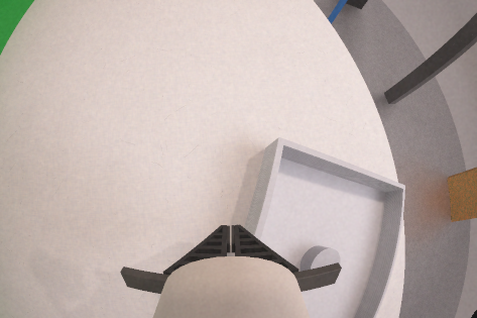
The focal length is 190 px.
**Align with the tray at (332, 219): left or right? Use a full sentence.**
In this image, the tray sits on the gripper's right.

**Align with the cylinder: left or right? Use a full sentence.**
In this image, the cylinder sits on the gripper's right.

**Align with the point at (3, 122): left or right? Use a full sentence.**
In this image, the point at (3, 122) sits on the gripper's left.

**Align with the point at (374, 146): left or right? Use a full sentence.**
In this image, the point at (374, 146) sits on the gripper's right.

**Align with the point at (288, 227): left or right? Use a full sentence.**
In this image, the point at (288, 227) sits on the gripper's right.

